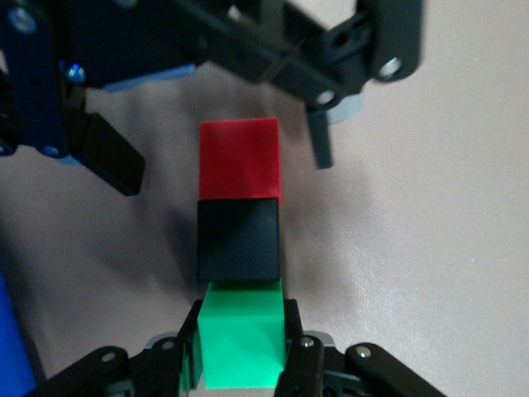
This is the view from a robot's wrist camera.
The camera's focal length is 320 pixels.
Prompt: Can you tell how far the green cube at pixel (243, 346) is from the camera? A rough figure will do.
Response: From where the picture was taken, the green cube at pixel (243, 346) is about 12 cm away.

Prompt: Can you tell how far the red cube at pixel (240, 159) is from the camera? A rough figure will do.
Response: From where the picture was taken, the red cube at pixel (240, 159) is about 14 cm away.

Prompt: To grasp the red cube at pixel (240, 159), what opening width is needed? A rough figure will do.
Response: The red cube at pixel (240, 159) measures 3 cm across.

